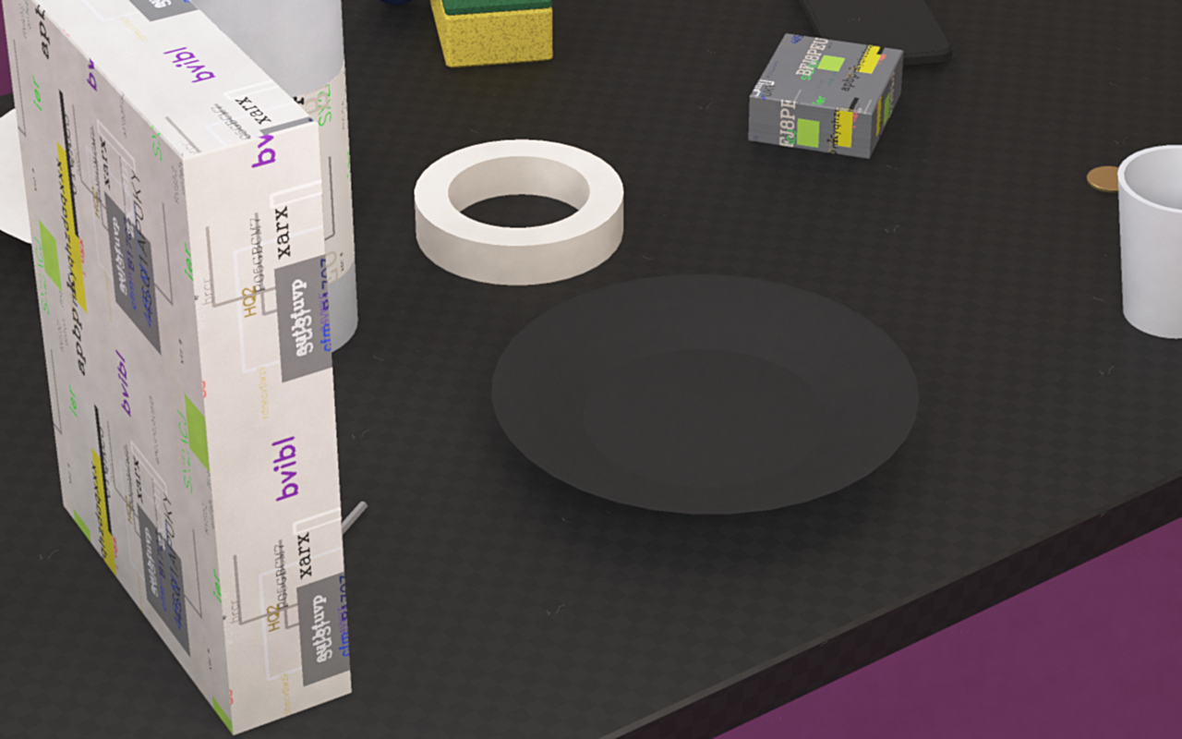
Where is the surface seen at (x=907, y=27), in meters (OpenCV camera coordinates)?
(0.188, -0.204, 1.804)

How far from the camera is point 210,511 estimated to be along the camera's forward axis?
122.1cm

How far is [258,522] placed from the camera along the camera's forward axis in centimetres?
123.2

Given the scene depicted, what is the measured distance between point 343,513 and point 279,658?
15.1 cm

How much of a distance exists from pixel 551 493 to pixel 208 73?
328 millimetres

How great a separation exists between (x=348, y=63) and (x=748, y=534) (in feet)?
1.672

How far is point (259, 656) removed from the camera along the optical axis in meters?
1.268

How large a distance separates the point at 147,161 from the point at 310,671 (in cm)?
24.7

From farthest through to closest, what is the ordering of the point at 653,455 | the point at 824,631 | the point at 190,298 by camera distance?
1. the point at 653,455
2. the point at 824,631
3. the point at 190,298

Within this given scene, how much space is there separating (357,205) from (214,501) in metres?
0.457

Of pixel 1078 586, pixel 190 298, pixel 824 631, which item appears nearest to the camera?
pixel 190 298

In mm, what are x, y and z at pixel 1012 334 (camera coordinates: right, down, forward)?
(214, -18, 1541)

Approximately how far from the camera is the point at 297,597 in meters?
1.263

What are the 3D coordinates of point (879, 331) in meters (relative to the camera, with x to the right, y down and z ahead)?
(0.143, -0.019, 1.506)

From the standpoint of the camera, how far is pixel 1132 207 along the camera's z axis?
150.3 centimetres

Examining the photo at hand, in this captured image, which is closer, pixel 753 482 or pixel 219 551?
pixel 219 551

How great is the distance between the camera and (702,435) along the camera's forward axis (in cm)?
146.0

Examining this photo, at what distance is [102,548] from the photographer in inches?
54.32

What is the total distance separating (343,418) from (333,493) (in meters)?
0.236

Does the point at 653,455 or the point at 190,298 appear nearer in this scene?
the point at 190,298

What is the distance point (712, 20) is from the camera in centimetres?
182.9

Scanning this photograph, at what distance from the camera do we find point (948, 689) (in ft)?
7.742

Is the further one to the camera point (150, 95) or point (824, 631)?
point (824, 631)
